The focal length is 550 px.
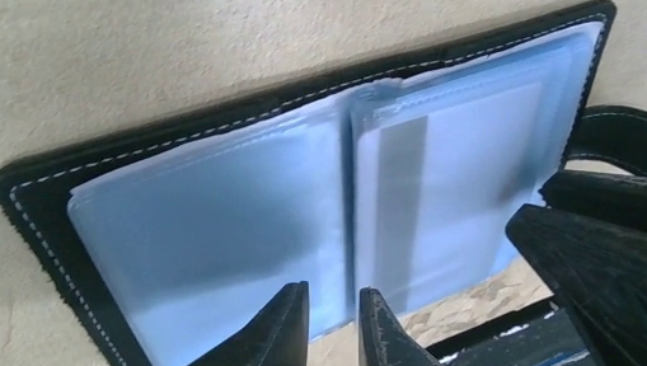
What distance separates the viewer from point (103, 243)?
0.122 meters

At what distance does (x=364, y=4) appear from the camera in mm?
120

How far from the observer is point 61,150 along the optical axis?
0.110m

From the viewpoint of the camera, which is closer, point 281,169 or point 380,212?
point 281,169

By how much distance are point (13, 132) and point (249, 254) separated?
0.061 m

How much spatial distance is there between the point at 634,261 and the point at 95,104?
0.410 ft

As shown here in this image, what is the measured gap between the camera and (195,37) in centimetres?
10.9

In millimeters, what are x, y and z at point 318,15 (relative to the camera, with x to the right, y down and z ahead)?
(-1, -35, 117)

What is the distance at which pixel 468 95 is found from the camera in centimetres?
13.6

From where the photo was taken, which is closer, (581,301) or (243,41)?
(243,41)

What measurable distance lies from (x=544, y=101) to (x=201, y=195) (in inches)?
3.79

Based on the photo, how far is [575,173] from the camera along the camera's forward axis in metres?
0.161

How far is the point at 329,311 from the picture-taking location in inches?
6.96

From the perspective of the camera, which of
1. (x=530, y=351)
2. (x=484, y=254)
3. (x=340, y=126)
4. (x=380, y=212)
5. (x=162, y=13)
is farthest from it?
(x=530, y=351)

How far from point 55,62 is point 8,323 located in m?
0.071

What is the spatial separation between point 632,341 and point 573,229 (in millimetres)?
32

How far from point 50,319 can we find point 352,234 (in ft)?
0.266

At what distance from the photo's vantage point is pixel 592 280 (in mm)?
138

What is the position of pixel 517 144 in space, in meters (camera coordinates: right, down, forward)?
(0.057, -0.011, 0.157)

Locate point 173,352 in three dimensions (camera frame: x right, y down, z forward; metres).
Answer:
(-0.042, 0.048, 0.155)

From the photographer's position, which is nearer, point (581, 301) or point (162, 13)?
point (162, 13)

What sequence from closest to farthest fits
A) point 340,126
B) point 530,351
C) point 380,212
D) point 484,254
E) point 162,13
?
point 162,13 → point 340,126 → point 380,212 → point 484,254 → point 530,351

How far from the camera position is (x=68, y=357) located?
151mm
